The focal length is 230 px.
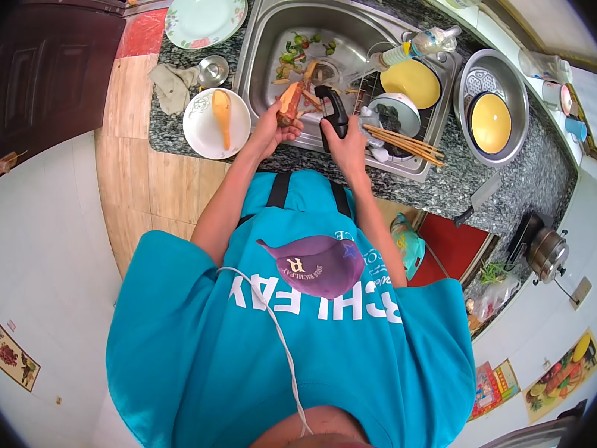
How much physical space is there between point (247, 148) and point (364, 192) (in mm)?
235

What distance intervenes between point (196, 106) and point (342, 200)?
1.368 feet

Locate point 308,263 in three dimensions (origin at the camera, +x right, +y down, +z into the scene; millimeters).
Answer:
(13, 50, 292)

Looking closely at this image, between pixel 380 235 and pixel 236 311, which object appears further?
pixel 380 235

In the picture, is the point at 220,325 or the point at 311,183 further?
the point at 311,183

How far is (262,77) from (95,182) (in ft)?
5.297

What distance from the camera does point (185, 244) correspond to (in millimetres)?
325

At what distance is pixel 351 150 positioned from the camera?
41.7cm

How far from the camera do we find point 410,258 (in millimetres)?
1249

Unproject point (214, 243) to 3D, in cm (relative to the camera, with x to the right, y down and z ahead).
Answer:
(-14.5, 3.4, 37.5)

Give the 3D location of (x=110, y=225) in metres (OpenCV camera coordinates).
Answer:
(-1.596, 0.019, 1.458)

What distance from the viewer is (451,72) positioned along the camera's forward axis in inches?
16.42

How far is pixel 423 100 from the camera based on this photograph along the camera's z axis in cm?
51.4

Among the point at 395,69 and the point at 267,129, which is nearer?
the point at 267,129

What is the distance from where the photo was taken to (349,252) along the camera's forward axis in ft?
0.945

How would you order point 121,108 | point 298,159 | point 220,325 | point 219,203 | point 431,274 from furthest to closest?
point 431,274, point 121,108, point 298,159, point 219,203, point 220,325

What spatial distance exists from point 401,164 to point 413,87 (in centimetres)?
23.7

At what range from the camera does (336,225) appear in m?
0.343

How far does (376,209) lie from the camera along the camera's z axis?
408 millimetres

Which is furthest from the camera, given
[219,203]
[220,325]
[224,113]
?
[224,113]

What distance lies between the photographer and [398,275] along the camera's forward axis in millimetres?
382

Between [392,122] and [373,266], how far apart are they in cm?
42.2

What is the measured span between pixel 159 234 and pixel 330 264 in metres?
0.260
